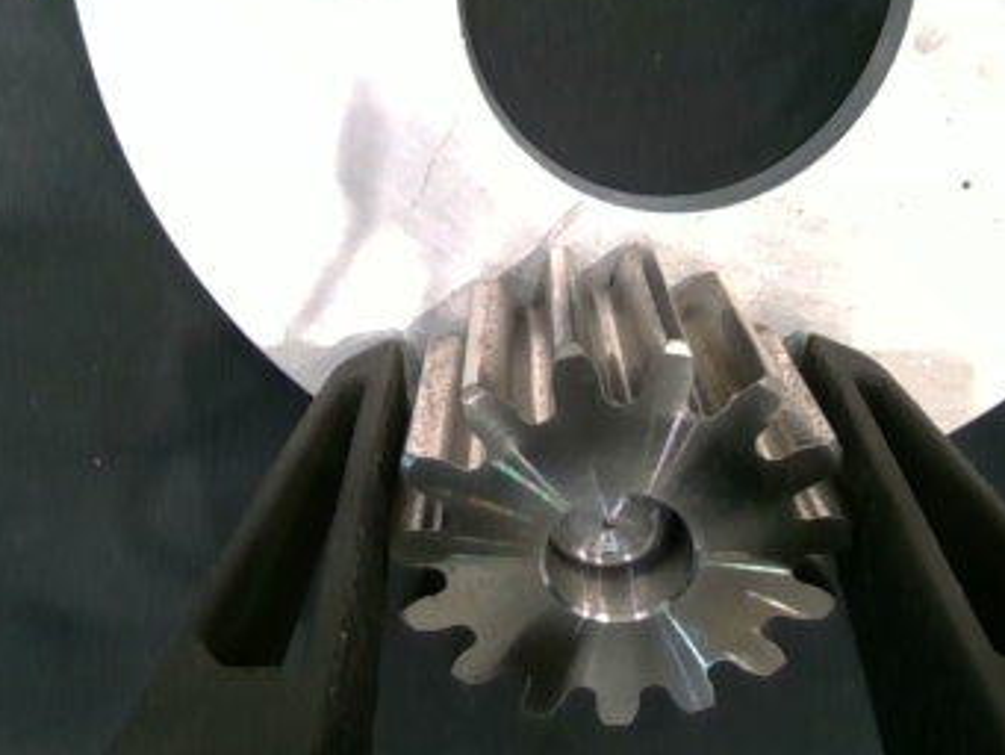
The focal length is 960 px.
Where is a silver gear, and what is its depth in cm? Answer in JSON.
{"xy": [620, 461], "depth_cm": 10.1}
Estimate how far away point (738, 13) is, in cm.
11.2
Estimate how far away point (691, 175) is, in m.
0.120
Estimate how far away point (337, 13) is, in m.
0.110
